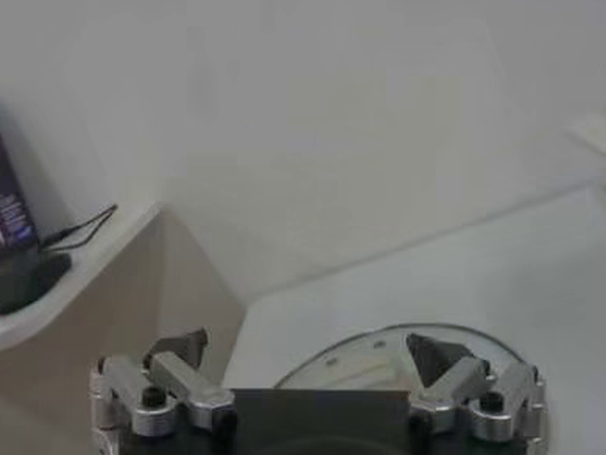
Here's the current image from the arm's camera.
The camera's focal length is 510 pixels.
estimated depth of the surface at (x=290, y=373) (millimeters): 579
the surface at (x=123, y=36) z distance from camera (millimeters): 675
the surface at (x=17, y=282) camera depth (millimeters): 506
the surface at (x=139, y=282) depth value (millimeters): 813
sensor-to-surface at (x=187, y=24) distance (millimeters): 661
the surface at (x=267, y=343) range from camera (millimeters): 664
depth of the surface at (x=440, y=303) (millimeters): 590
